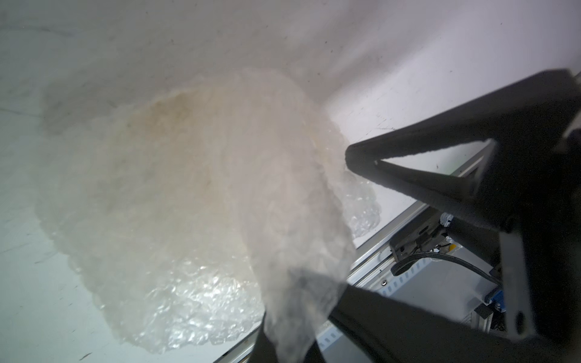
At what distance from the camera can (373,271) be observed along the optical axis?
10.76 inches

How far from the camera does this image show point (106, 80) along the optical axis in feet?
0.336

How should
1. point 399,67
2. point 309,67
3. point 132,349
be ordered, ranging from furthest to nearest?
point 132,349
point 399,67
point 309,67

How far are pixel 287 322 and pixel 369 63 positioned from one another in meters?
0.159

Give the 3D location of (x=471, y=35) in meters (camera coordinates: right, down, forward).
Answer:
(0.154, -0.112, 0.170)

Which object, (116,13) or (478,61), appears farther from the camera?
(478,61)

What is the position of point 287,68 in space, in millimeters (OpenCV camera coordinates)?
(-1, -66, 130)

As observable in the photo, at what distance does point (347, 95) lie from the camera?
152mm

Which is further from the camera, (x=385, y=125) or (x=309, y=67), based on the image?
(x=385, y=125)

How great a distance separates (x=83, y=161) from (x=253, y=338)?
24.2cm

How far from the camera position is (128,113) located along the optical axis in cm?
11.0

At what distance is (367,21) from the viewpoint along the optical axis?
0.444 feet

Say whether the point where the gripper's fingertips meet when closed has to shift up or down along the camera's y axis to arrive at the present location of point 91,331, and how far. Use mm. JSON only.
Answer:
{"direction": "down", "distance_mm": 63}

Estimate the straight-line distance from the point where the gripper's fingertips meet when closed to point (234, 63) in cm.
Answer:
12.0

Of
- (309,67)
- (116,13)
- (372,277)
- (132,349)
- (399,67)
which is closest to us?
(116,13)

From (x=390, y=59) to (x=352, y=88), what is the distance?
0.036m

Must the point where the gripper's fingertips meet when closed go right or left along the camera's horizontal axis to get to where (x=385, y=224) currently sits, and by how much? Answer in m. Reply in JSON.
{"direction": "right", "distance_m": 0.115}

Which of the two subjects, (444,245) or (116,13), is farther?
(444,245)

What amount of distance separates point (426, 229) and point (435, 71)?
0.177 meters

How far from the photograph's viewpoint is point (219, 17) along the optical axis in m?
0.108

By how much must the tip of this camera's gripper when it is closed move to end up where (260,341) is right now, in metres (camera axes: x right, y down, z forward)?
(-0.009, -0.003, -0.033)

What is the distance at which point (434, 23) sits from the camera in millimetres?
153

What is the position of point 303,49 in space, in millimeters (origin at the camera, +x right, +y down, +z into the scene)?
(10, -77, 129)

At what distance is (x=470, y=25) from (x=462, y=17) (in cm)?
1.3

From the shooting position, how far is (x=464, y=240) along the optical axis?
0.249 meters

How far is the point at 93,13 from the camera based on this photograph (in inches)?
3.62

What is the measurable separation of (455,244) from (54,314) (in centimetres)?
42.4
